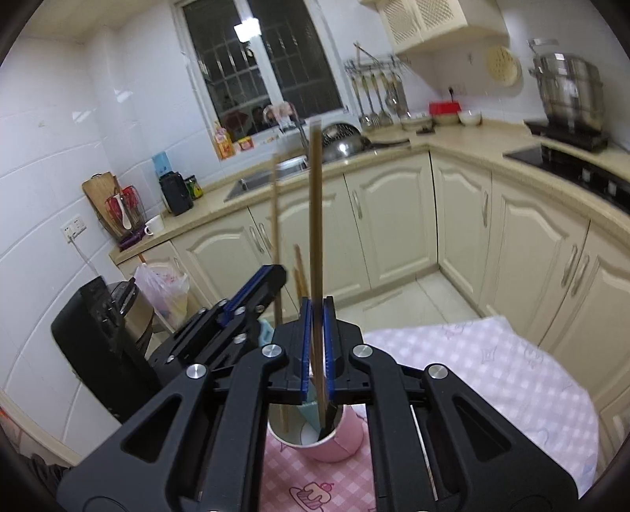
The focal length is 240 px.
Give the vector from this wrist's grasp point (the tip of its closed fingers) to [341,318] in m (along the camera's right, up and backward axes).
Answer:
(0.136, -0.381, -1.169)

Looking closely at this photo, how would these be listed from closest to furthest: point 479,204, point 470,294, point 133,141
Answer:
1. point 479,204
2. point 470,294
3. point 133,141

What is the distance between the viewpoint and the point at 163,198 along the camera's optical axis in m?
1.334

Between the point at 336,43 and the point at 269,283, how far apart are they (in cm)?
163.4

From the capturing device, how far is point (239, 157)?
1.457 metres

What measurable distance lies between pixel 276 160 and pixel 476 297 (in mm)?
1367

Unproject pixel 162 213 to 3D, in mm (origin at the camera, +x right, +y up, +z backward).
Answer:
(-999, 191, -1337)

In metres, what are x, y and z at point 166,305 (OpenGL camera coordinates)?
(-0.737, -0.307, -1.001)

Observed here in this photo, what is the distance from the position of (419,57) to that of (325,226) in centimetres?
139.6

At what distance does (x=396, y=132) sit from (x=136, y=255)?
5.308 ft

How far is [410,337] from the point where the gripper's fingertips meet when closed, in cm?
27.0

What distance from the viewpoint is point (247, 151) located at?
1.450 m

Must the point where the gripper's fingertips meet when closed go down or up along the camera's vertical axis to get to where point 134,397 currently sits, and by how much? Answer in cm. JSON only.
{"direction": "down", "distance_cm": 3.6}

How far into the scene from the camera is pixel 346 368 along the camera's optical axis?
0.074 m

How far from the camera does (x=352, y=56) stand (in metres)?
1.206

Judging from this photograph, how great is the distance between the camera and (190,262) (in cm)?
108.2

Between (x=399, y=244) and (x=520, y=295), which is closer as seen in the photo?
(x=520, y=295)

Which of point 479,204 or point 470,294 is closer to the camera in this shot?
point 479,204

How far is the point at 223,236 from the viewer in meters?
1.048

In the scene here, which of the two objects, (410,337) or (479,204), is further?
(479,204)

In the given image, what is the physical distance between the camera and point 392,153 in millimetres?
985

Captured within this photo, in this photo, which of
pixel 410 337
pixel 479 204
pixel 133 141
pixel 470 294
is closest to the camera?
pixel 410 337

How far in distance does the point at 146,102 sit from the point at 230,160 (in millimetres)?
753

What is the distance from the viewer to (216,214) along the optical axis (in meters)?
0.996

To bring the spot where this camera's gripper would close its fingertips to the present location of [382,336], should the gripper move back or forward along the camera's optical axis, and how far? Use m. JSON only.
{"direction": "forward", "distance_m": 0.224}

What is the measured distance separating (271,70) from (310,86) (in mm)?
286

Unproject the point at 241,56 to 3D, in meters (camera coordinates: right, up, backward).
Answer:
(-0.497, 1.220, -1.186)
